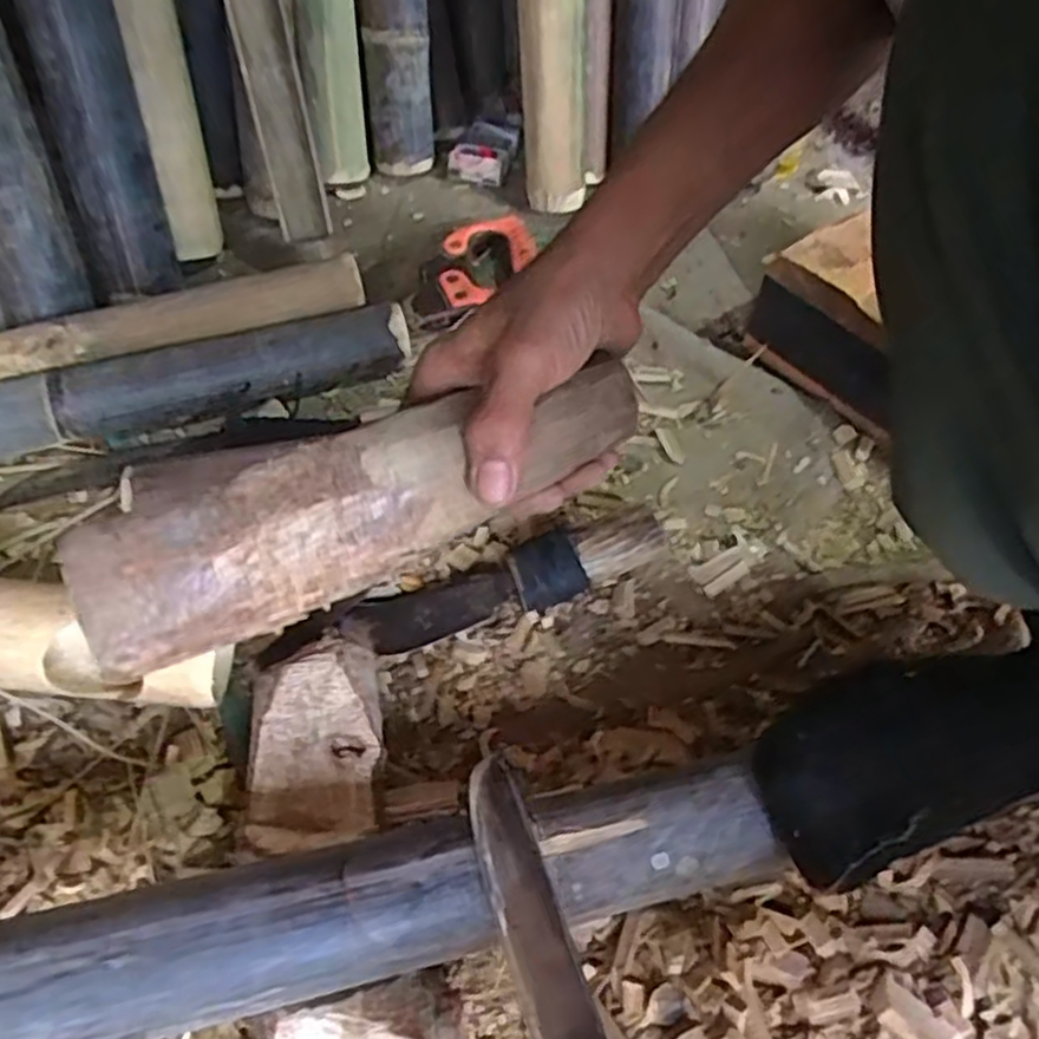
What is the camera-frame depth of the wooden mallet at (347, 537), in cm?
35.4
